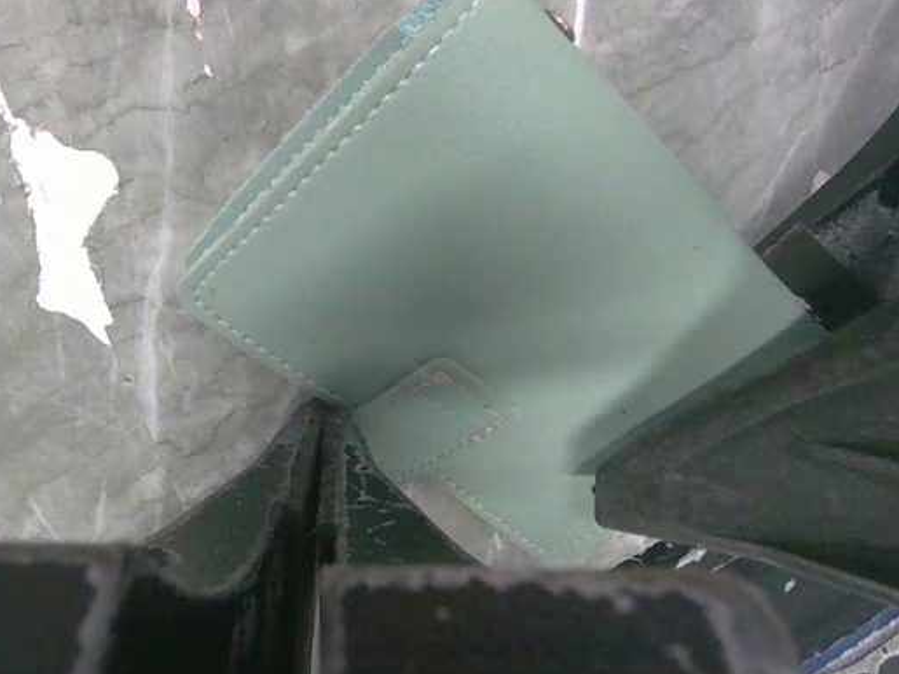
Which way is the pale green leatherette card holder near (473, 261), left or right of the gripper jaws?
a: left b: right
b: right
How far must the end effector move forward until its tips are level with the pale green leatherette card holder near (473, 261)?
0.5 centimeters
